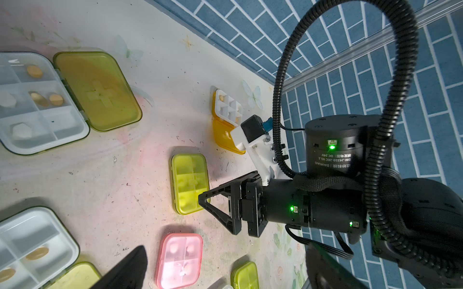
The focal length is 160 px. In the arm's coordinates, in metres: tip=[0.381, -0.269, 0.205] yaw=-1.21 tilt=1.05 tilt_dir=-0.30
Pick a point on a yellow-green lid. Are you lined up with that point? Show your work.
Yellow-green lid: at (102, 93)
Spot straight below the gripper: (124, 224)
Offset right in the picture ≈ -0.054 m
Offset up in the picture ≈ 0.163 m
Picture right, in the arm's axes = (cos(yaw), sin(yaw)) = (cos(-1.21), sin(-1.21)) = (0.353, -0.936)
Picture up, in the arm's axes = (-sin(yaw), cos(yaw)) = (0.936, 0.353)
Move = offset right · picture right + offset up · picture up = -0.054 · (0.353, -0.936) + 0.163 · (0.936, 0.353) = (0.134, 0.108) m
Target = tip + move = (0.381, -0.269) + (0.134, 0.108) = (0.515, -0.161) m
Distance to move = √(0.134² + 0.108²) = 0.172 m
Lined up (within 0.02 m)? 0.172 ≥ 0.02, so no
